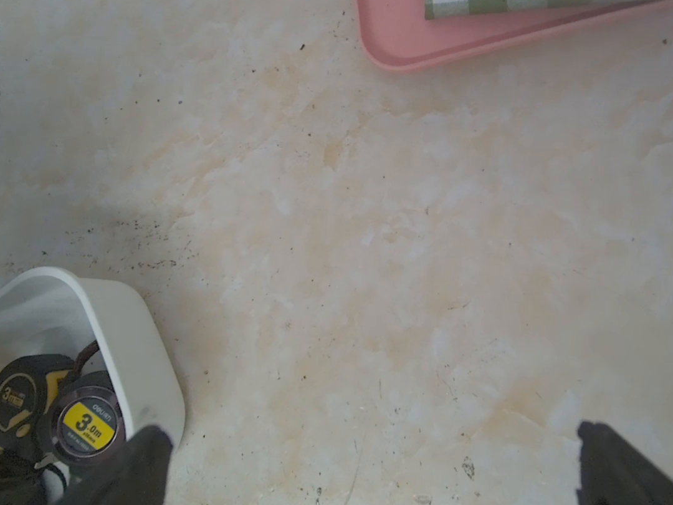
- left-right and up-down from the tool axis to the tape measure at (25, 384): left by 0.25 meters, down by 0.16 meters
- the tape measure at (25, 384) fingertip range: 0.33 meters
